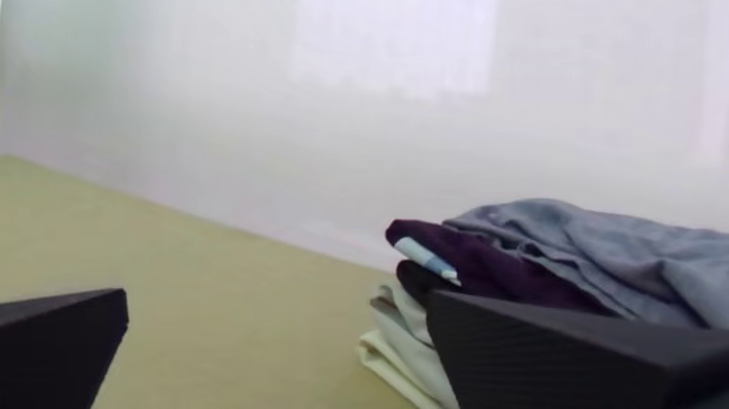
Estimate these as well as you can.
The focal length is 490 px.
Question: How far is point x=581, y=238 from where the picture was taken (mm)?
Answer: ~294 millimetres

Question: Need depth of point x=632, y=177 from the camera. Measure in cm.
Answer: ~60.0 centimetres

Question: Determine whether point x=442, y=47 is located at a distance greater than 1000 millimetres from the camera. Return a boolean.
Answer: false

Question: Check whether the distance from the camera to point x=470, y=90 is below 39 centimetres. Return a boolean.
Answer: false

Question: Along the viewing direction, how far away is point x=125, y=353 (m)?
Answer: ~0.314 metres

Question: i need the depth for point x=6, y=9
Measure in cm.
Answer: ~93.4 centimetres

